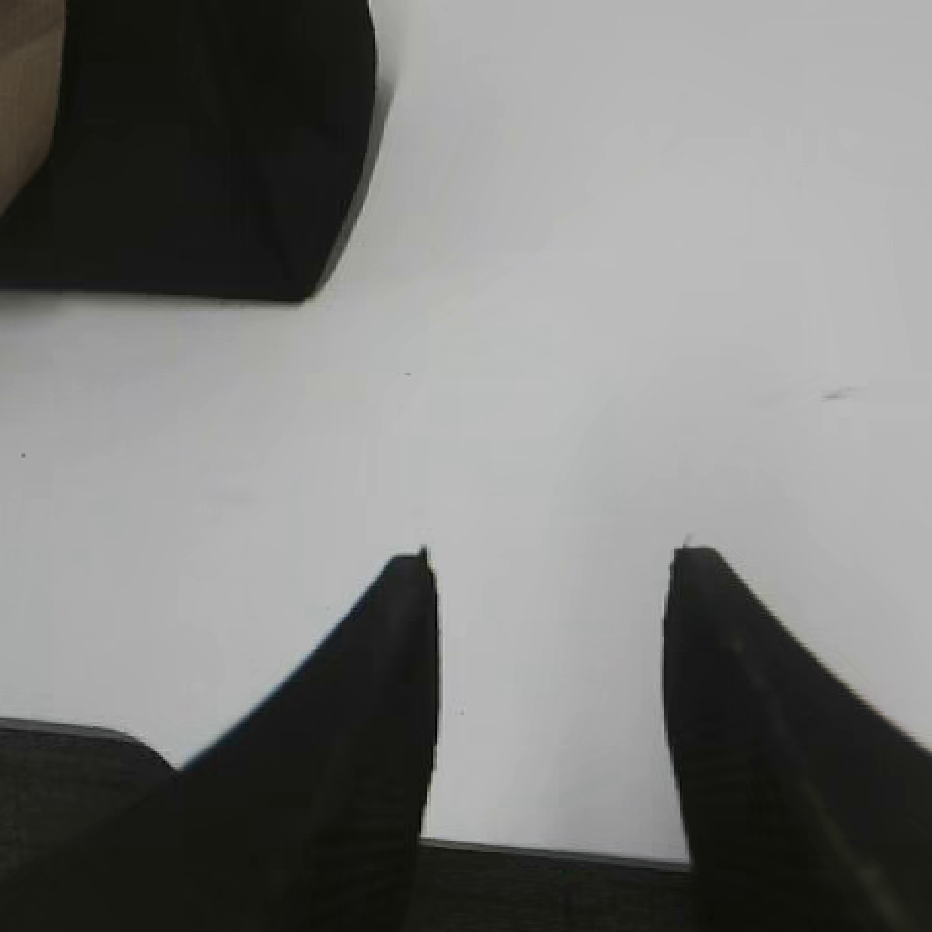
Q: Which horizontal and vertical shift centers the end effector on the bag at (171, 146)?
(a) 13.3cm left; 2.3cm up
(b) 13.3cm right; 2.3cm down
(c) 13.3cm left; 2.3cm down
(d) 13.3cm right; 2.3cm up
A: a
Q: Tell me whether the jaws would still fall short of the bag at (171, 146) once pushed 61cm along their axis.
(a) Yes
(b) No
A: b
